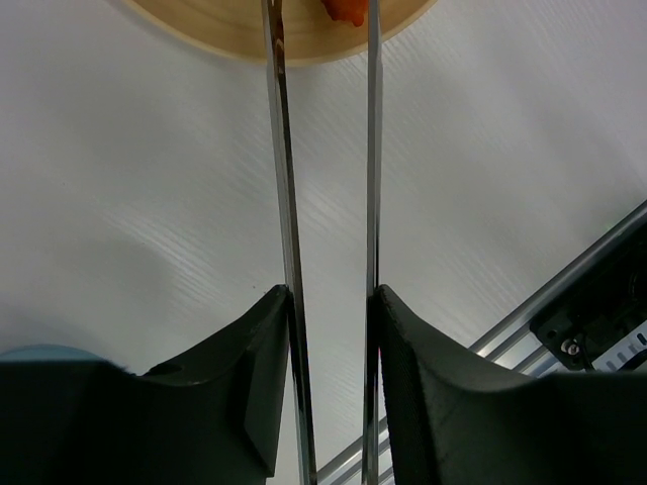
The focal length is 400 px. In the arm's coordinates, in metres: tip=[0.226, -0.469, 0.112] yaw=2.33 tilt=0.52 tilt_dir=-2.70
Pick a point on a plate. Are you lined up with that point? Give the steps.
Plate: at (225, 27)
Going straight down, the gripper lands at: (305, 216)
Offset right in the picture ≈ -0.035 m
Offset up in the picture ≈ 0.100 m
Picture right, in the arm's axes = (cos(yaw), sin(yaw)) = (cos(2.33), sin(2.33)) = (-0.688, 0.725)
Picture up, in the arm's axes = (-sin(yaw), cos(yaw)) = (-0.725, -0.688)
Move = offset right × picture right + offset up × picture up = -0.035 × (-0.688, 0.725) + 0.100 × (-0.725, -0.688) = (-0.048, -0.094) m
Target = tip + move = (0.226, -0.469) + (-0.048, -0.094) = (0.178, -0.563) m
Length of the move = √((-0.048)² + (-0.094)²) = 0.106 m
Lined up (within 0.02 m)? 0.106 ≥ 0.02, so no
